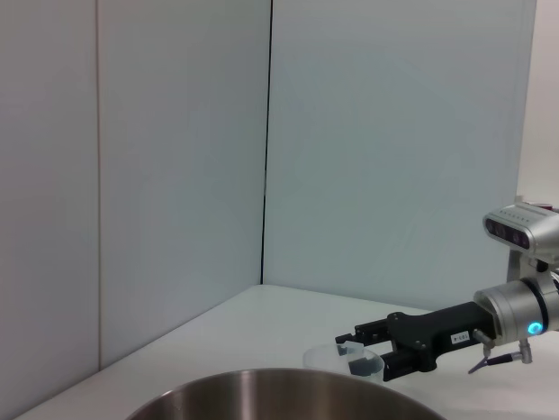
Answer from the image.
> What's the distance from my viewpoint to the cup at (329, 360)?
It's roughly 508 mm from the lens.
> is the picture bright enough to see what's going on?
yes, it's evenly lit
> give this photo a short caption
robot arm at a white work surface
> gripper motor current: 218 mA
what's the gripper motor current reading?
218 mA
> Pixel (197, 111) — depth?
It's 744 mm away.
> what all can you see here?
a silver and black robot arm with a gripper, a clear plastic-looking container, a curved metallic rim up close, a white surface and pale panels behind.
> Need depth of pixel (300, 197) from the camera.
I'd say 942 mm.
